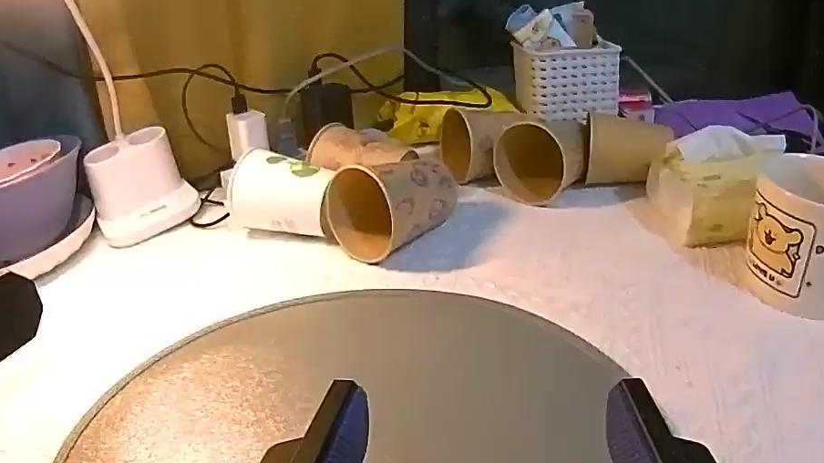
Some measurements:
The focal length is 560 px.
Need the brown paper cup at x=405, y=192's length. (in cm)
Approximately 10.0 cm
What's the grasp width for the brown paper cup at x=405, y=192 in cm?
Approximately 5.8 cm
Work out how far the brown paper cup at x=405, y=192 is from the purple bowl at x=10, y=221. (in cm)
Approximately 33.9 cm
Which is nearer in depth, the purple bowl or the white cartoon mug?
The white cartoon mug
